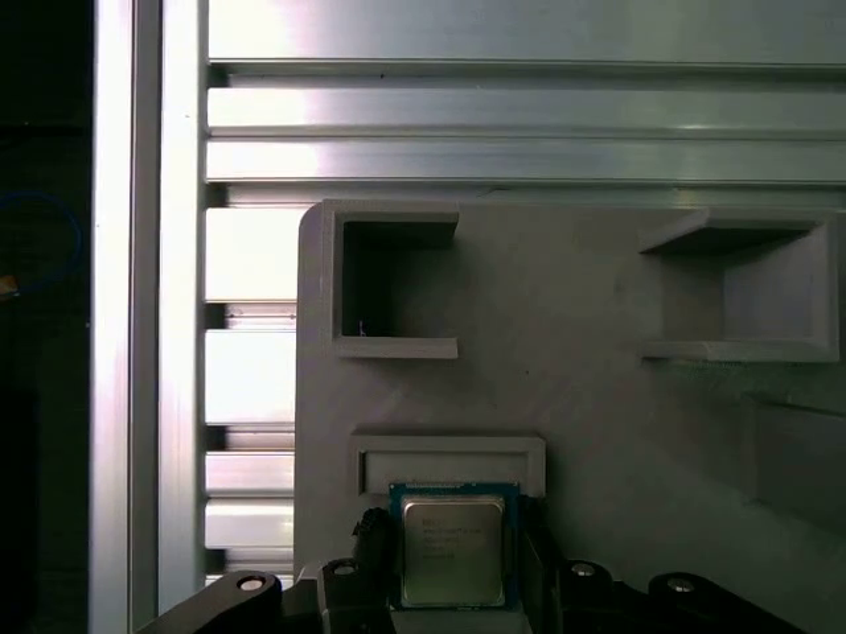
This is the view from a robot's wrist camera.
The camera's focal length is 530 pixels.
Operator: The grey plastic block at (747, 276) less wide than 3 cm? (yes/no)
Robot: No.
